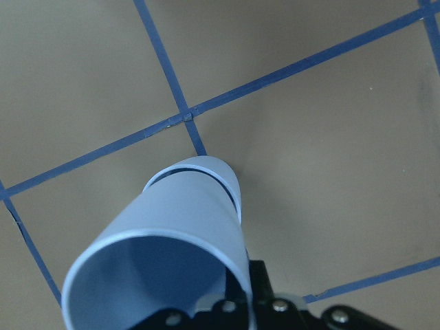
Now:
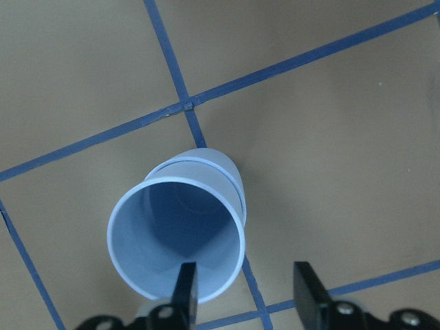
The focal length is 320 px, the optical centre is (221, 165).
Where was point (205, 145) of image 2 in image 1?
[205, 153]
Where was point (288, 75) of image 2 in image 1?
[281, 84]
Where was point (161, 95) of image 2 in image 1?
[162, 108]
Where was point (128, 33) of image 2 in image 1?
[129, 50]
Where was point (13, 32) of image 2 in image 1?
[22, 54]
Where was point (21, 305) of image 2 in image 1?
[38, 310]
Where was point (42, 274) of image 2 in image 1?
[57, 280]
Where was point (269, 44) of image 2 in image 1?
[262, 55]
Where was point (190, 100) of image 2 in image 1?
[190, 111]
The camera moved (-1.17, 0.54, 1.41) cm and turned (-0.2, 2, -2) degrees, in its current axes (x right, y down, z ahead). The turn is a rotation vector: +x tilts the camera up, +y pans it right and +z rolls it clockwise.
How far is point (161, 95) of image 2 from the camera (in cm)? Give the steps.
Match in image 1: (162, 108)
Lens distortion: small
Corrected for the turn = (162, 108) rotated by (0.2, -2, 2) degrees = (152, 104)
Shift in x = 152 − 161 = -9 px, too small to triangulate
Estimated depth ≈ 31.1 cm
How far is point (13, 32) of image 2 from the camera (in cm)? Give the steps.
Match in image 1: (22, 54)
Lens distortion: small
Corrected for the turn = (22, 54) rotated by (0.2, -2, 2) degrees = (10, 43)
Shift in y = 43 − 32 = 11 px
Pixels from centre = 43 − 165 = -122 px
Depth = (focal length × move down − pixels from centre × move ahead) ÷ shift = (320 × 0.54 − (-122) × 1.41) ÷ 11 = (172.8 − (-172.02)) ÷ 11 = 344.82 ÷ 11 = 31.3 cm
